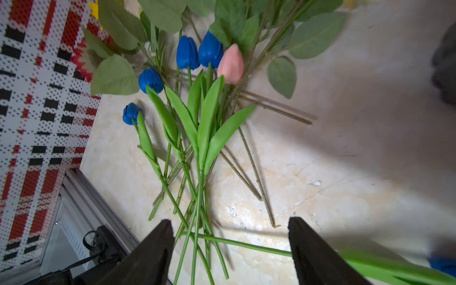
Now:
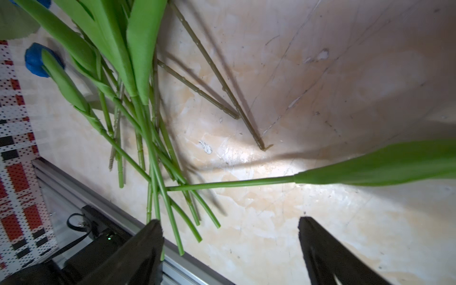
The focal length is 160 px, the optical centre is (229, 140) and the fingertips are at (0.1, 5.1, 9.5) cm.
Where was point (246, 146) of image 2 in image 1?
[262, 220]
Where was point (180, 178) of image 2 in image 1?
[208, 229]
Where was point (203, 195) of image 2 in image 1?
[220, 247]
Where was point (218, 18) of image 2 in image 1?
[262, 140]
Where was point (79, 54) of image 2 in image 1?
[171, 129]
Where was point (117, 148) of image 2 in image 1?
[167, 191]
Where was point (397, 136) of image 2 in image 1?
[355, 244]
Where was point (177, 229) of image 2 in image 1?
[194, 273]
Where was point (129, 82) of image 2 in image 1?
[202, 161]
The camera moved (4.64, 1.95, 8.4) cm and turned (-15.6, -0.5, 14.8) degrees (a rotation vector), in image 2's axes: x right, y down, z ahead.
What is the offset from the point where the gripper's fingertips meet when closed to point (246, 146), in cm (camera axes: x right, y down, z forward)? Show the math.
Match in image 1: (262, 220)
Lens distortion: small
Without the rotation = (262, 220) rotated by (15.6, 0.5, -14.8) degrees = (273, 162)
Shift in x = 273 − 246 = 27 px
Pixels from centre = 273 − 229 = 44 px
Depth = (focal length × move right − pixels from centre × move ahead) ÷ shift = (160 × 4.64 − 44 × 8.4) ÷ 27 = (742.4 − 369.6) ÷ 27 = 372.8 ÷ 27 = 13.8 cm
Right of the camera = (x − centre x) × depth ÷ focal length = (246 − 229) × 13.8 ÷ 160 = 1.5 cm
Down from the camera = (y − centre y) × depth ÷ focal length = (146 − 140) × 13.8 ÷ 160 = 0.5 cm
From the fingertips = (right, down, depth) − fingertips = (1.5, 0.5, 13.8) − (0.1, 5.1, 9.5) = (1.4, -4.6, 4.3) cm
Between the fingers? no
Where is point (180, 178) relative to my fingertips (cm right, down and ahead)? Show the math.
Match in image 1: (208, 229)
Lens distortion: small
Without the rotation = (208, 229) rotated by (15.6, 0.5, -14.8) degrees = (227, 181)
Shift in x = 227 − 180 = 47 px
Pixels from centre = 227 − 229 = -2 px
Depth = (focal length × move right − pixels from centre × move ahead) ÷ shift = (160 × 4.64 − (-2) × 8.4) ÷ 47 = (742.4 − (-16.8)) ÷ 47 = 759.2 ÷ 47 = 16.2 cm
Right of the camera ≈ -4.9 cm
Down from the camera ≈ 3.6 cm
From the fingertips = (right, down, depth) − fingertips = (-4.9, 3.6, 16.2) − (0.1, 5.1, 9.5) = (-5.0, -1.5, 6.7) cm
Between the fingers? no
